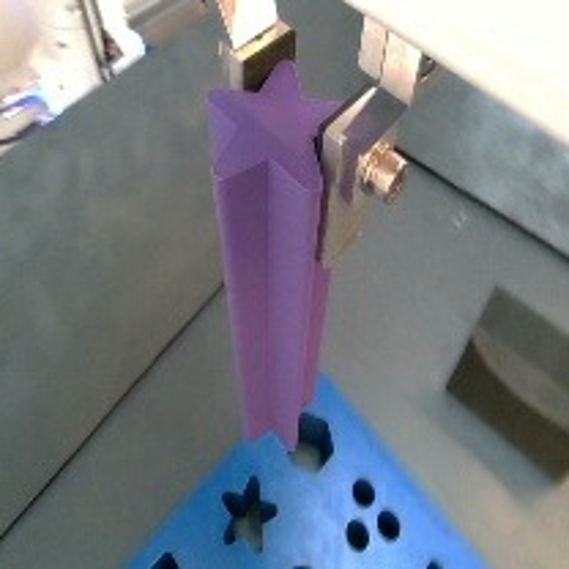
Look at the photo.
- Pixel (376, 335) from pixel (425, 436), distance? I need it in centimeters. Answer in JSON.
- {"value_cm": 9.7}
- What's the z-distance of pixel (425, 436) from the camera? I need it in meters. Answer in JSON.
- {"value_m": 0.430}
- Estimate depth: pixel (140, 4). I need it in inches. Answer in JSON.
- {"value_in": 36.0}
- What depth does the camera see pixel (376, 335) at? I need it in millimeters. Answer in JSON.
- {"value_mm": 485}
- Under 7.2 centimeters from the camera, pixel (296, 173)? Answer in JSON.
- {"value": false}
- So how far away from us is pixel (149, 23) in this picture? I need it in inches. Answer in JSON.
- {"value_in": 36.3}
